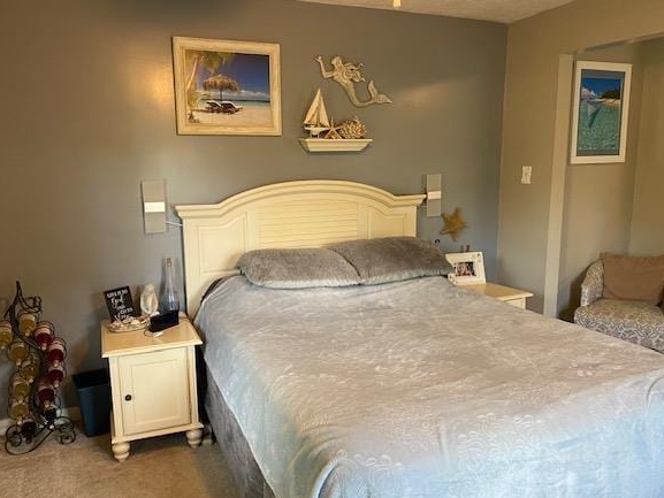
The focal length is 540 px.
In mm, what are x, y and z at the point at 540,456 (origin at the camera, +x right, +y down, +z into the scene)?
(592, 590, 1534)

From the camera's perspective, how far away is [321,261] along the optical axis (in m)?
3.00

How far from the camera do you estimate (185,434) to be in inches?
109

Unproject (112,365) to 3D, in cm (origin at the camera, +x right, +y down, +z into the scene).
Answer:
(-103, 55, 249)

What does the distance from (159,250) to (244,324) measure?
2.83 feet

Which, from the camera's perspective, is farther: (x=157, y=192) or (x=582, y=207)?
(x=582, y=207)

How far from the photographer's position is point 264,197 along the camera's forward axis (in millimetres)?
3204

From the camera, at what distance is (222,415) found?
2.49 metres

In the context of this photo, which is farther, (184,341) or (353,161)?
(353,161)

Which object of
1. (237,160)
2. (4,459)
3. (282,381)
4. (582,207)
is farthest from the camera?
(582,207)

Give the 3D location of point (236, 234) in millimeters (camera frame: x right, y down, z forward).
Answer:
(-563, -88, 3156)

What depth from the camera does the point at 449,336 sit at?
2348 millimetres

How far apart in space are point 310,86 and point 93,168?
4.42 ft

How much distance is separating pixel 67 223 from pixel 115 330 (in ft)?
2.10

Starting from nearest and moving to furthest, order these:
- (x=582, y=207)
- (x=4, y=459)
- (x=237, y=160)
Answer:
(x=4, y=459), (x=237, y=160), (x=582, y=207)

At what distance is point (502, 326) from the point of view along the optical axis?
248 cm

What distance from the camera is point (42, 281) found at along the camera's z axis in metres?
2.82

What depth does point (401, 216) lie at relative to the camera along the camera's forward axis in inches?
142

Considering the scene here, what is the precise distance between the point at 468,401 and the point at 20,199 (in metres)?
2.40

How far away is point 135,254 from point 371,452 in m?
2.04

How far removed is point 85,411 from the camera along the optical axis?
9.04 feet

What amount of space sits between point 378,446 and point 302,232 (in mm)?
2001

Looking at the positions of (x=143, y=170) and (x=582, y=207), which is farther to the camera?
(x=582, y=207)
